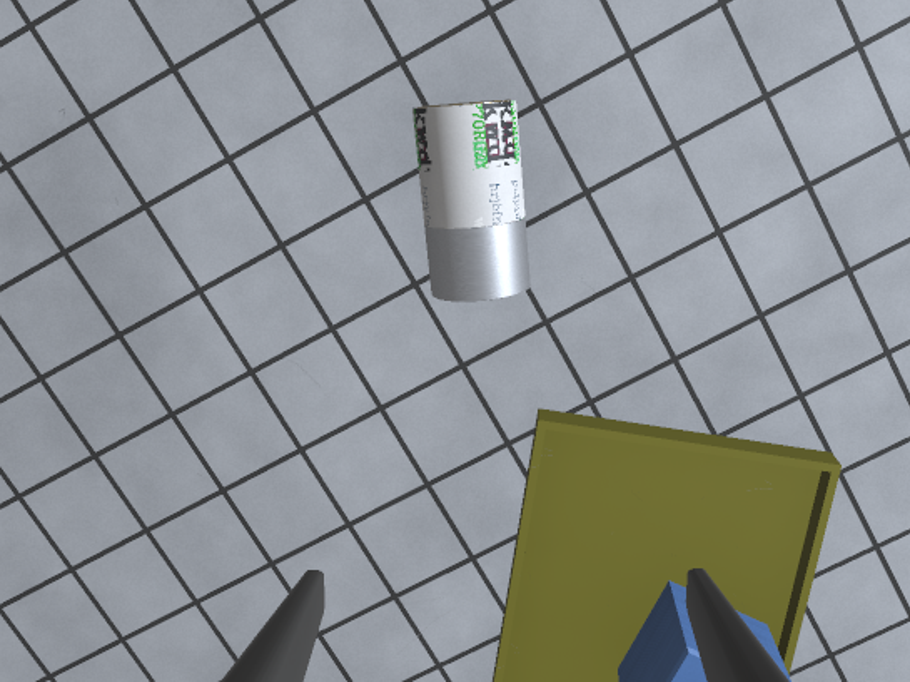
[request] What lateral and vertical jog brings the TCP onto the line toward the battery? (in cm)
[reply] left by 1.0 cm / up by 6.2 cm
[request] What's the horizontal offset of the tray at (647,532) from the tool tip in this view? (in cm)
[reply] right by 5.1 cm
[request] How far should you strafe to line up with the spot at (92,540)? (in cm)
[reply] left by 15.7 cm
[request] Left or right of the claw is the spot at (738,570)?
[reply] right
